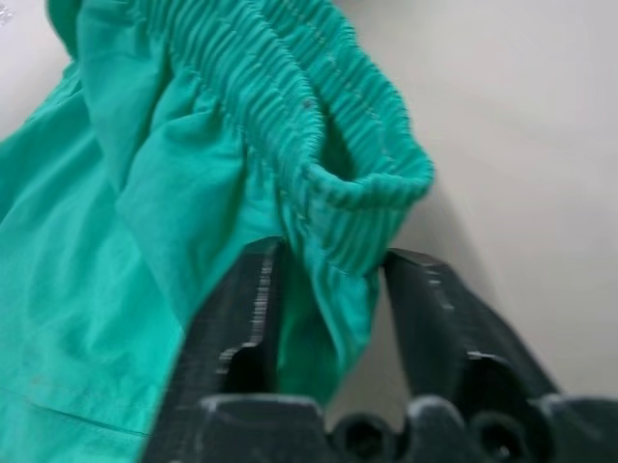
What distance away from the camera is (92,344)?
0.125m

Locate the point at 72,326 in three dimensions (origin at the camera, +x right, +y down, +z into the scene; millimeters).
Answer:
(-81, 33, 133)

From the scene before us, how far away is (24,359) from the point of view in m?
0.133

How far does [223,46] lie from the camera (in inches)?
4.45

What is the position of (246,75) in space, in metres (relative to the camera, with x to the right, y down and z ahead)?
(-0.016, -0.044, 0.108)

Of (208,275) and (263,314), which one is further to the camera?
(208,275)

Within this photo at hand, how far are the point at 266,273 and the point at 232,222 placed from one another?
0.041 meters

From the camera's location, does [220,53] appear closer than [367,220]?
No

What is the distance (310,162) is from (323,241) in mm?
17

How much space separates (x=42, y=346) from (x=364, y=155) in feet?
0.418

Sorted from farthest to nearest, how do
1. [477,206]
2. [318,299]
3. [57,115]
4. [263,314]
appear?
[57,115] → [477,206] → [318,299] → [263,314]

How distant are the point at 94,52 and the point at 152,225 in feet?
0.262

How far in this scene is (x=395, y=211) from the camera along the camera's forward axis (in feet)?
0.257

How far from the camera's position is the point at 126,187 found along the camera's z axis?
126mm

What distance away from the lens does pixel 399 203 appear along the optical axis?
7.7 cm

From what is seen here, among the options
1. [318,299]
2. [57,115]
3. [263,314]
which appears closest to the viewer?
[263,314]

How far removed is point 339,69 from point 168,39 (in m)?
0.067

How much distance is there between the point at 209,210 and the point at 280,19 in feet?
0.185

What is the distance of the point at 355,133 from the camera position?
0.096 metres

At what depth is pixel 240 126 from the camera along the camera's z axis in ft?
0.375

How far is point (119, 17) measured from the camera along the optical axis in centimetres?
13.8

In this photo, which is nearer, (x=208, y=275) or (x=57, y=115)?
(x=208, y=275)

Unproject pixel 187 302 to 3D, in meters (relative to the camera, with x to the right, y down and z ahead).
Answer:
(-0.032, 0.019, 0.104)
